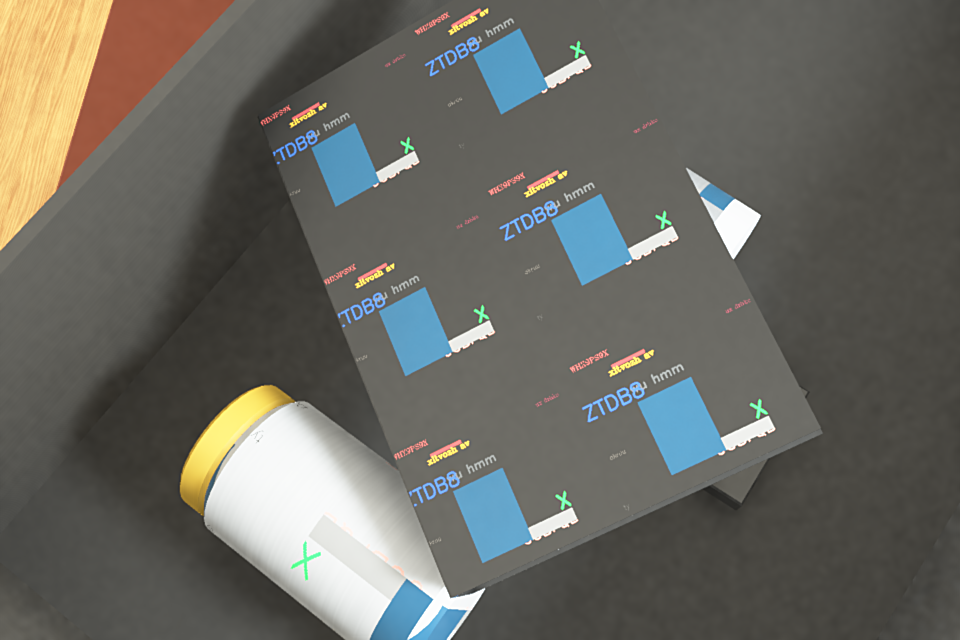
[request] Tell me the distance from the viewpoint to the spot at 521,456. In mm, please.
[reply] 447 millimeters
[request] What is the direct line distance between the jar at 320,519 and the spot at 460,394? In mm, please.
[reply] 85 millimeters
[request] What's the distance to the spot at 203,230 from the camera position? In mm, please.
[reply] 570 millimeters
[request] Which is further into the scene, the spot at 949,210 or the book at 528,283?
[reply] the spot at 949,210
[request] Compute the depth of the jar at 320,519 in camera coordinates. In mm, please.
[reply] 482 millimeters
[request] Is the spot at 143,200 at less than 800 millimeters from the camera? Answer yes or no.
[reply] yes
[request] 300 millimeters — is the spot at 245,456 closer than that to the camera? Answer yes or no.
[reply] no
